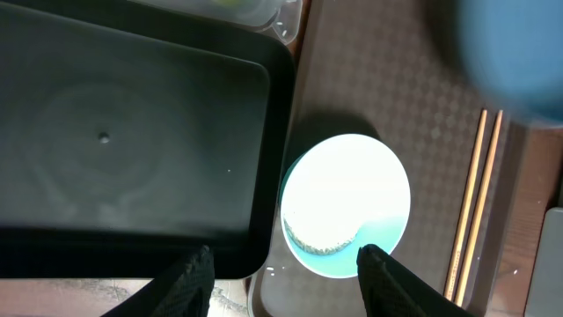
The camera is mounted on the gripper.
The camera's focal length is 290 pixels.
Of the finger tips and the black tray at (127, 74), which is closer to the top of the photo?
the black tray at (127, 74)

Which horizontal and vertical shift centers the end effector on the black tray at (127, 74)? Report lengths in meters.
left: 0.121, up: 0.034

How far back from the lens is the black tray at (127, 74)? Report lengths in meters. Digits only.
0.221

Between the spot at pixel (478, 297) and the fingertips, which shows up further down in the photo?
the spot at pixel (478, 297)

